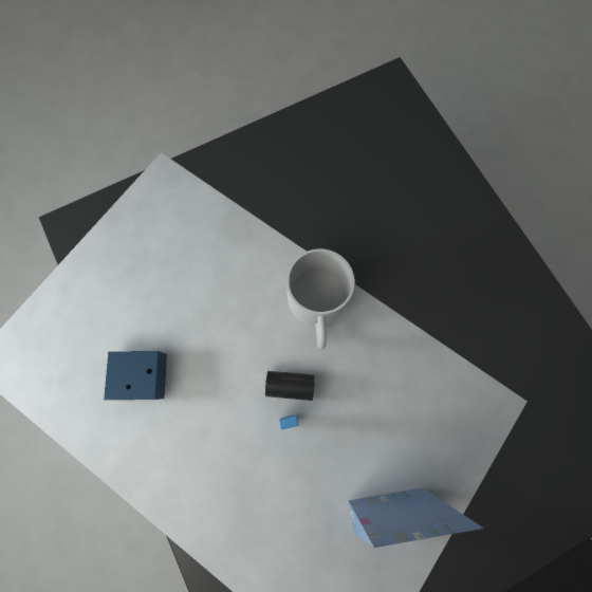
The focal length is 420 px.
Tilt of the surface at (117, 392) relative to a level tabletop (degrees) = 0
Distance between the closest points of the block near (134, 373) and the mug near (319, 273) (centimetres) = 18
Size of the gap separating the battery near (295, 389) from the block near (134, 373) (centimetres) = 13
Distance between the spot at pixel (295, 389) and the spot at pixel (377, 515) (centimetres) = 17
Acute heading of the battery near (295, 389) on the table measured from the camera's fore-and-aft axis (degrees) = 86
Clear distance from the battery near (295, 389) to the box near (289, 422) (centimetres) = 2
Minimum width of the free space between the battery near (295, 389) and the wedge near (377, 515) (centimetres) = 13
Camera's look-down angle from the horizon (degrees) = 76
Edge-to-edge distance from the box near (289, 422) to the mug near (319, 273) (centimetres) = 9
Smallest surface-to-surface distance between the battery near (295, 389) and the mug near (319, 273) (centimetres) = 4
